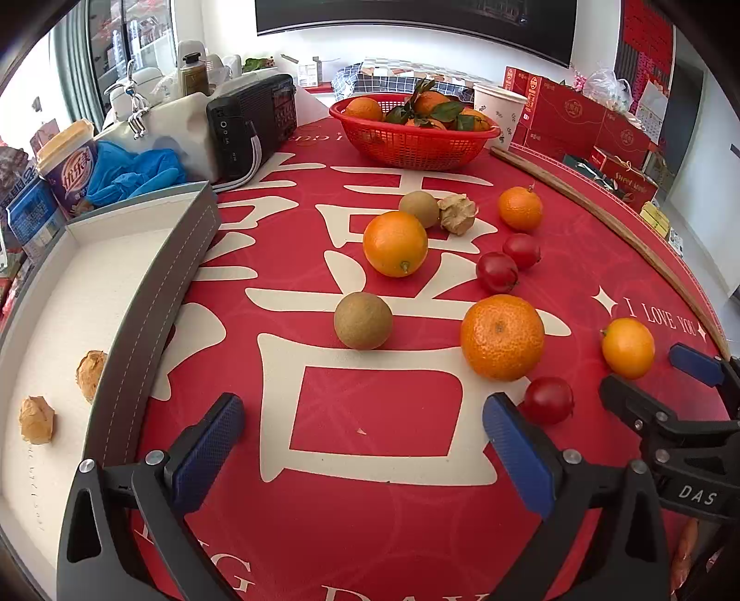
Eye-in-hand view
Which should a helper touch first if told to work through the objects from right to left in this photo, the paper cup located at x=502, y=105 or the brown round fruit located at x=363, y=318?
the paper cup
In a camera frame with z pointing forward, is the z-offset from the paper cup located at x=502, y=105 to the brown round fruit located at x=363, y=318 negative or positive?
negative
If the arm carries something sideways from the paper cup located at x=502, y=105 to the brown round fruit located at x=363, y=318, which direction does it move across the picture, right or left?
left
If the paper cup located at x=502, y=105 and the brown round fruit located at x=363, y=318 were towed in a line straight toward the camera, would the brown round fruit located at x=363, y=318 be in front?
yes
